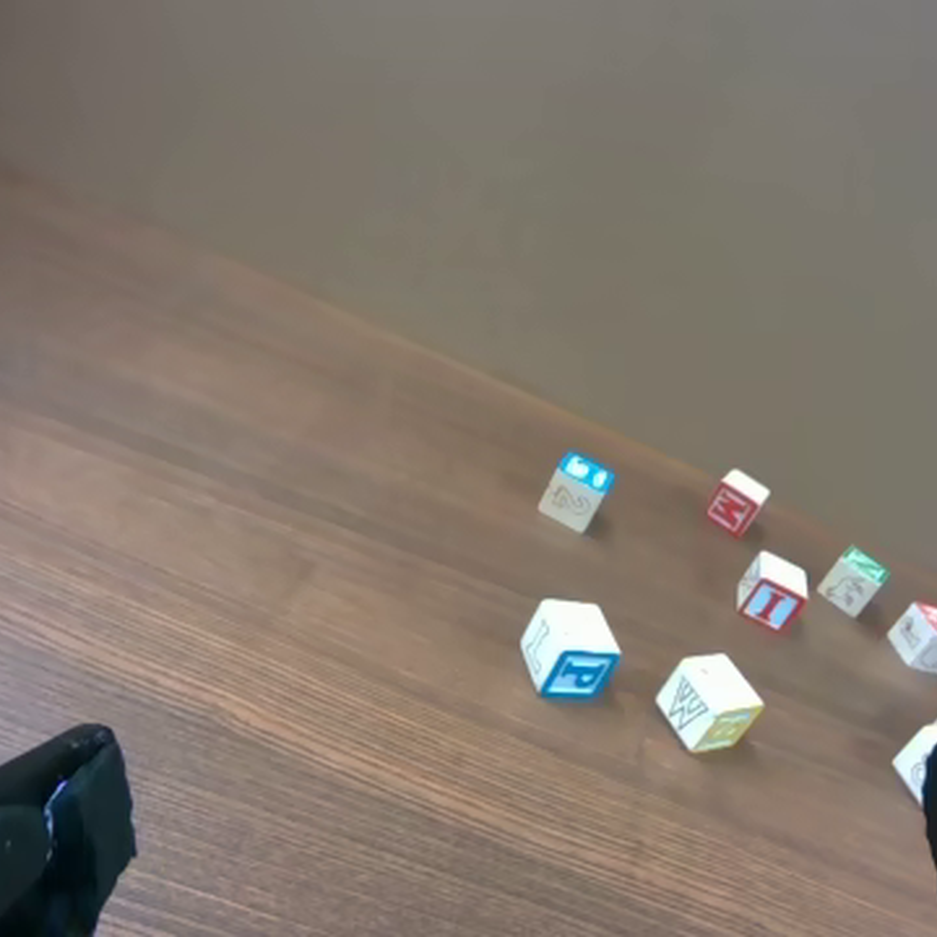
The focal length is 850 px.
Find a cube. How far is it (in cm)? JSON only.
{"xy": [706, 698], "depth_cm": 36.7}
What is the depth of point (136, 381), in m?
0.439
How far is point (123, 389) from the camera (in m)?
0.430
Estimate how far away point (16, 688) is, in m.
0.271
